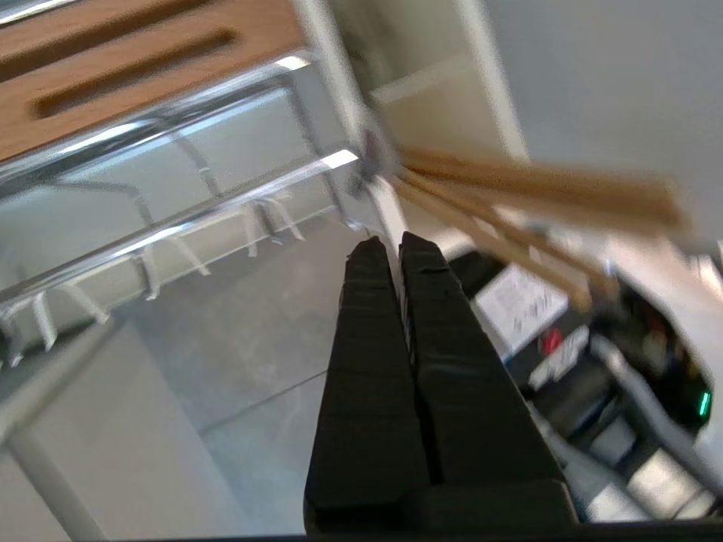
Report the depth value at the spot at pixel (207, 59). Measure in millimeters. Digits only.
209
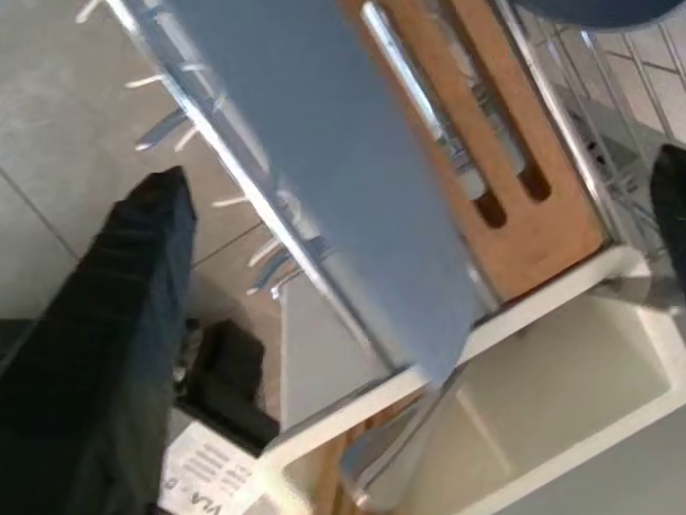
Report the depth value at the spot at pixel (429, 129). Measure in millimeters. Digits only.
234
